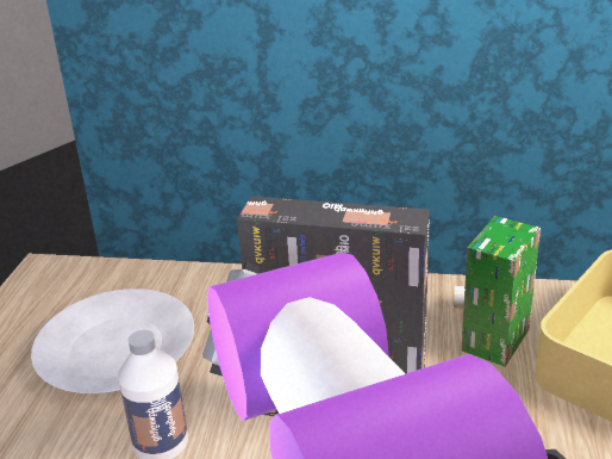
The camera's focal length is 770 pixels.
The distance from pixel (294, 122) to the bottle near (153, 401) is 705 millimeters.
The distance from pixel (493, 214) to the box near (499, 289) is 509 millimeters.
The distance from pixel (197, 230) to the plate near (101, 334) is 494 millimeters.
The distance from pixel (468, 125) to pixel (183, 312) is 626 millimeters.
The distance from pixel (92, 348) to pixel (182, 435) is 252 millimeters.
From the camera's viewpoint, the farther of the bottle near (153, 401) and pixel (294, 122) is pixel (294, 122).
Of the plate near (101, 334) and the box near (499, 289), the camera is closer to the box.
